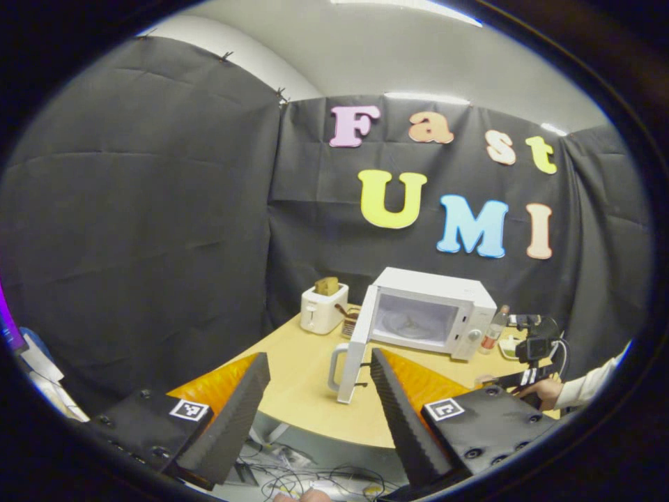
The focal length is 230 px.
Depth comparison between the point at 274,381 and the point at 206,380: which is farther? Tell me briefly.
I think the point at 274,381.
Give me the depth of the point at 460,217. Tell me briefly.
It's 100.2cm away.
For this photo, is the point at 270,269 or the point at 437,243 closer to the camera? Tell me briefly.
That would be the point at 437,243.
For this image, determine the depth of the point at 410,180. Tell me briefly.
105.9cm or so.
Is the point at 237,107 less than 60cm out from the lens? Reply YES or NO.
NO
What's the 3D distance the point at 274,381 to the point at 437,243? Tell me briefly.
About 99.9cm.
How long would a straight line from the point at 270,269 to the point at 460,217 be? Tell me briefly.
110.8cm or so.
